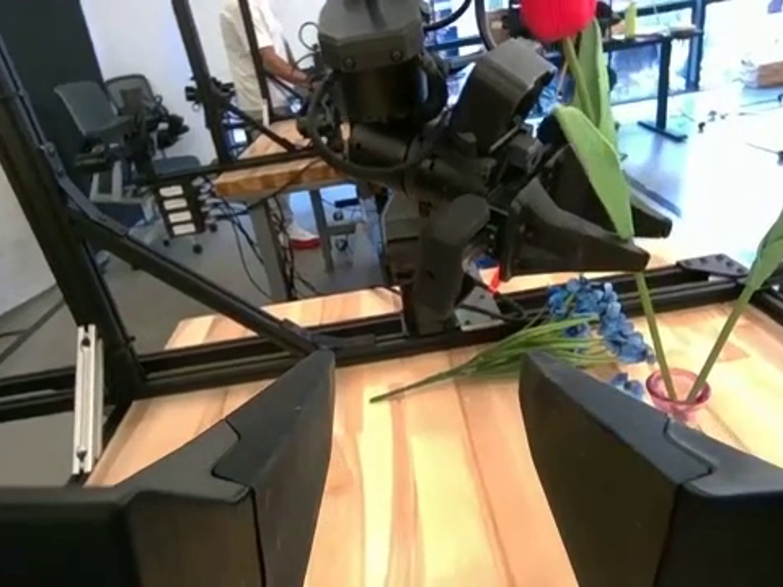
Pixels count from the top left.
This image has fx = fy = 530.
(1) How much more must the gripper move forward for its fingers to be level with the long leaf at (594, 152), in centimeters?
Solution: 18.6
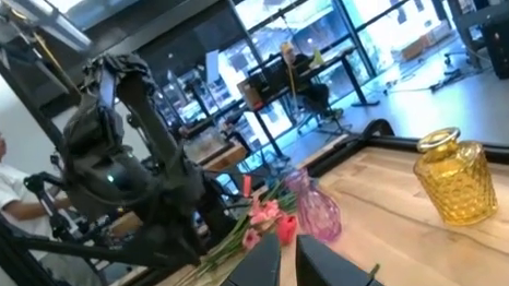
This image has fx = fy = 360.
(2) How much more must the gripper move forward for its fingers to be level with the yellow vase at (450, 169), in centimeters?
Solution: 25.7
